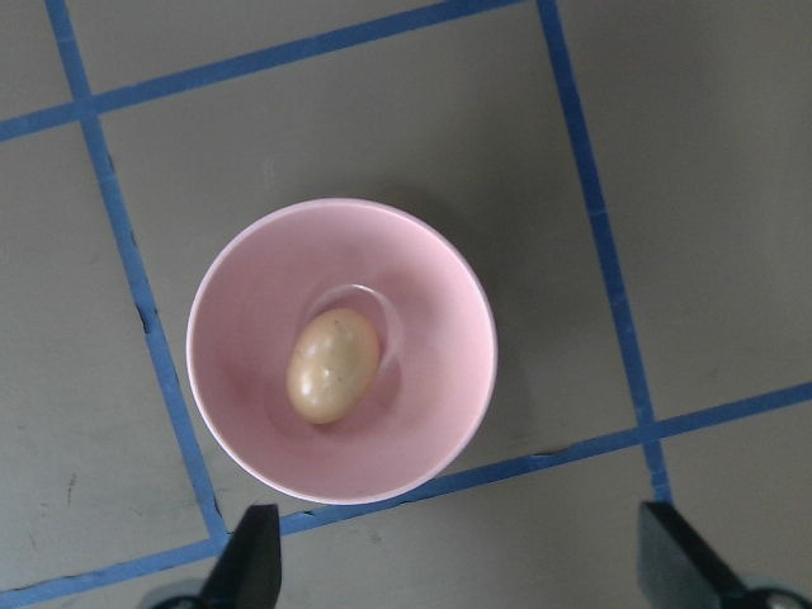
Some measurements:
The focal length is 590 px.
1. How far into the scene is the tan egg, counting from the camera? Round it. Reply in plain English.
It's 11 inches away.
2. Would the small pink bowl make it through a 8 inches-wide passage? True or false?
True.
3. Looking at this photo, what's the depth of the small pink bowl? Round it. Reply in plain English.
It's 11 inches away.
